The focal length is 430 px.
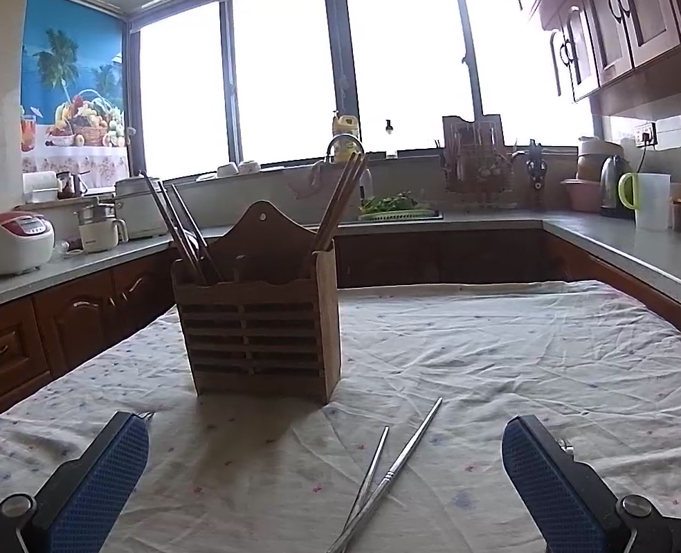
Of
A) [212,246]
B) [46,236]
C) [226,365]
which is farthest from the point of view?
[46,236]

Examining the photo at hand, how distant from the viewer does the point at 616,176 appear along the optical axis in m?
1.25

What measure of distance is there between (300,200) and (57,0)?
1.79 meters

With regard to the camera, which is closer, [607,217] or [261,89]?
[607,217]

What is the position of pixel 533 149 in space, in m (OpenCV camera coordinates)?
(0.793, -0.521, 1.568)

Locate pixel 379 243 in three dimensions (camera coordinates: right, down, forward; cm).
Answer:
(13.3, -11.1, 144.9)

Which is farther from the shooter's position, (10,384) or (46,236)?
(46,236)

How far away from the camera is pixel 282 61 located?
2130 millimetres

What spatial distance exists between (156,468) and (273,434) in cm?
10.1

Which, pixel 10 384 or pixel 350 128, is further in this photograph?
pixel 350 128

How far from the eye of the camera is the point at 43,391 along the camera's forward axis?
0.41 metres

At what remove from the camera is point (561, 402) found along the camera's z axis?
1.076 ft

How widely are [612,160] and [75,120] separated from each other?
2.48m

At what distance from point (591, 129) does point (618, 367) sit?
6.317ft

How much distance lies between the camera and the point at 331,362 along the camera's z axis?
1.293ft

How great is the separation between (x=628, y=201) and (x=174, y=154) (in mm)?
2333

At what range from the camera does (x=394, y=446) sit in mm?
301

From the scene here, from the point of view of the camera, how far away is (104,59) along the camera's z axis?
201.2 centimetres

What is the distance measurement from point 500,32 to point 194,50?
5.699ft

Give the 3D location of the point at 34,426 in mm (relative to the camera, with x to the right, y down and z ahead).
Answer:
(-305, 148, 326)

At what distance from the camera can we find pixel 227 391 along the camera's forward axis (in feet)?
1.32

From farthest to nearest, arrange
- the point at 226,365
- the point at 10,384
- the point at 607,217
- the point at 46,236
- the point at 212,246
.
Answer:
the point at 607,217
the point at 46,236
the point at 10,384
the point at 212,246
the point at 226,365

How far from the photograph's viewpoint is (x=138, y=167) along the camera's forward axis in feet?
7.76
